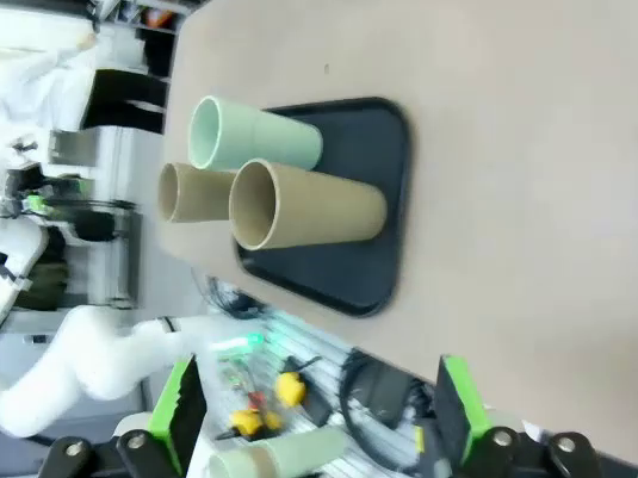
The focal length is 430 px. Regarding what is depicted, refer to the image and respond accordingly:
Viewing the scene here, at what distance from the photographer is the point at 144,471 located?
8.2cm

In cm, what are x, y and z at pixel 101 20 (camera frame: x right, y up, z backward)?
(-173.1, 177.8, -286.0)

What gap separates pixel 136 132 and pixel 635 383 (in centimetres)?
441.4

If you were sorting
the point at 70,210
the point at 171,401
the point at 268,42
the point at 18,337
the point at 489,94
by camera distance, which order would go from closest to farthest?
the point at 171,401 → the point at 489,94 → the point at 268,42 → the point at 18,337 → the point at 70,210

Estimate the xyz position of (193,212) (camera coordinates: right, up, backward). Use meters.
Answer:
(-0.172, 0.037, -0.576)

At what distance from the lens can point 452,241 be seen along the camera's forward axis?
42.4cm

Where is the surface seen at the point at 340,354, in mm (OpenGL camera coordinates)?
(39, -208, -758)

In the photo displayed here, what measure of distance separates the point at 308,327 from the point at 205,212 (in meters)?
0.343

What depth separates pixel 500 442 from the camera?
0.295 ft

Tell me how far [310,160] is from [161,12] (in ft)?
10.551

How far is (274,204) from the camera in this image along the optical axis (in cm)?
46.8

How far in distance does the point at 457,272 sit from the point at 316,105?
291 mm

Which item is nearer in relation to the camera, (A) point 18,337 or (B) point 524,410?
(B) point 524,410

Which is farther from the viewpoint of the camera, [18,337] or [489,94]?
[18,337]

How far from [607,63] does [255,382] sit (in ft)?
2.904

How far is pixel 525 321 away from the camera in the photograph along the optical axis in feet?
1.184

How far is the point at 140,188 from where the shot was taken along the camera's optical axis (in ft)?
12.687

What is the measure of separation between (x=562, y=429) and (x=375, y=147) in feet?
1.198

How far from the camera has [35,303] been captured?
3.324 metres

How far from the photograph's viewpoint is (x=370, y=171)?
0.504 meters

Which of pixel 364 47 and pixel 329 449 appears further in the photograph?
pixel 329 449

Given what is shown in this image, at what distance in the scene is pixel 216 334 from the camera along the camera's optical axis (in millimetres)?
927

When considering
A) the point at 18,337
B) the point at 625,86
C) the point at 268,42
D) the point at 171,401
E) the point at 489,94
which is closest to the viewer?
the point at 171,401
